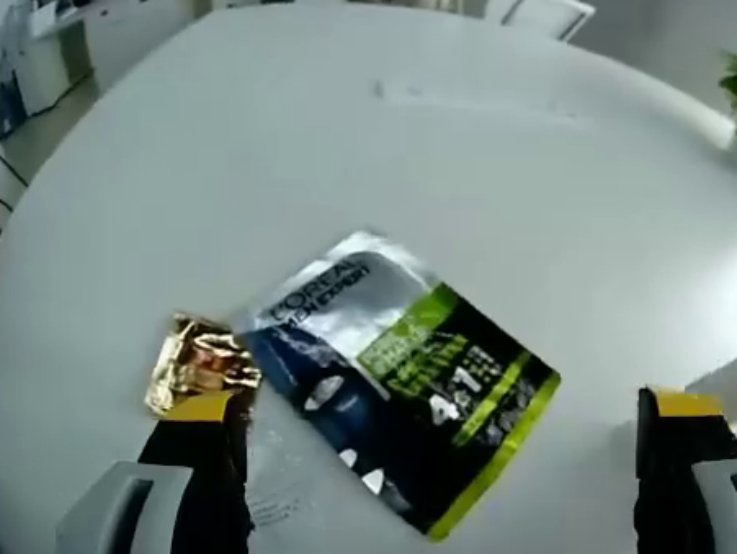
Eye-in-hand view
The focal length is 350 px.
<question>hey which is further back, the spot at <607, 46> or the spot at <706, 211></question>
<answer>the spot at <607, 46></answer>
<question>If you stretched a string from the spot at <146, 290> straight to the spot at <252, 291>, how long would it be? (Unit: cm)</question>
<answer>7.9 cm</answer>
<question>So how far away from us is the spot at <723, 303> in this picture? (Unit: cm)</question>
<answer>20.9 cm</answer>
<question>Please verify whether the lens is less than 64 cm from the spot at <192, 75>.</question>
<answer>yes</answer>
